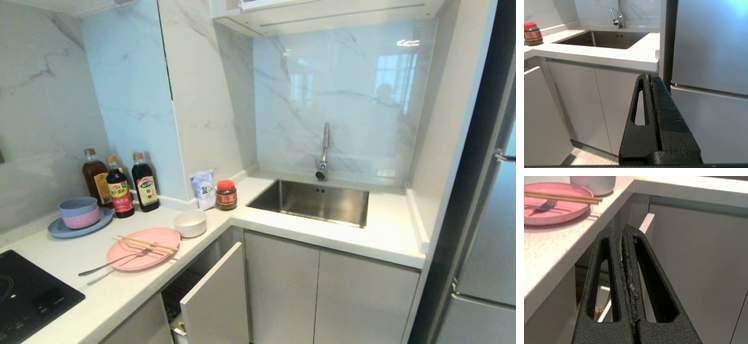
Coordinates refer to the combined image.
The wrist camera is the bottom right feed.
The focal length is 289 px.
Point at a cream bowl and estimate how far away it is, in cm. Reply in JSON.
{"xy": [592, 177], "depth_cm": 65.8}
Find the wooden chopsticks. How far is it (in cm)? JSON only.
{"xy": [545, 195], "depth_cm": 59.5}
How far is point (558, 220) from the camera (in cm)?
53.7
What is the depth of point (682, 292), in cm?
95.4
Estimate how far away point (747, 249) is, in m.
0.81
